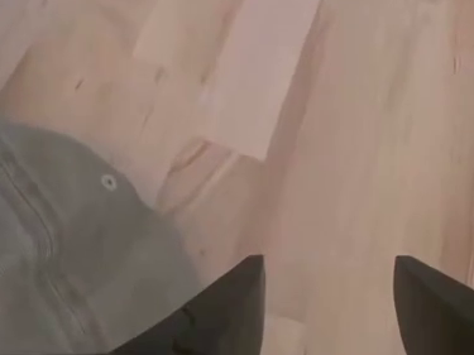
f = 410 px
- Sideways move to line up with the hat located at (43, 269), please. Give it in inches. Use a full sentence.
- The lateral shift required before the jaws line up with the hat located at (43, 269) is 4.0 inches to the left.
- Report the depth value at the hat located at (43, 269). Give it in inches. Use a full sentence.
- The hat located at (43, 269) has a depth from the camera of 5.7 inches.
